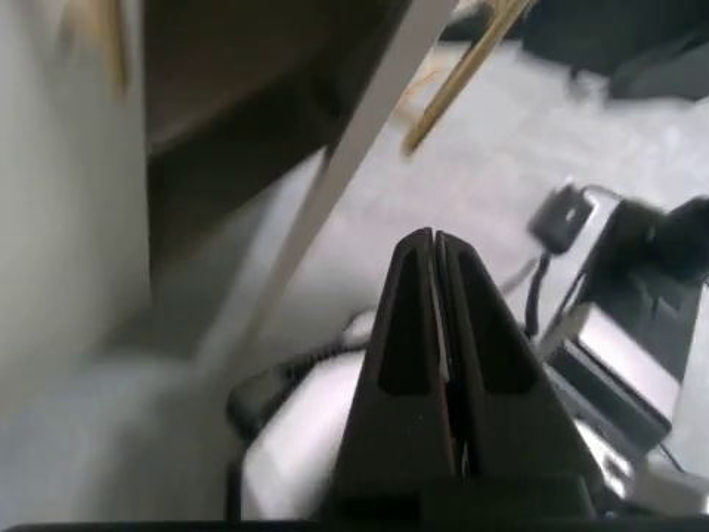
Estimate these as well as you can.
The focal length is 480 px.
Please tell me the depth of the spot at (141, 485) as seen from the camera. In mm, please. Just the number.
645

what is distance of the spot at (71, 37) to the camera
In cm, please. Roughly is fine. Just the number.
26

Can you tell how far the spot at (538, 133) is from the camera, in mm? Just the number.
1247

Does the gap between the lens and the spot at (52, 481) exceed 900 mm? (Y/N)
N.

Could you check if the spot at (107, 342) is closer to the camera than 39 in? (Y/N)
Y.

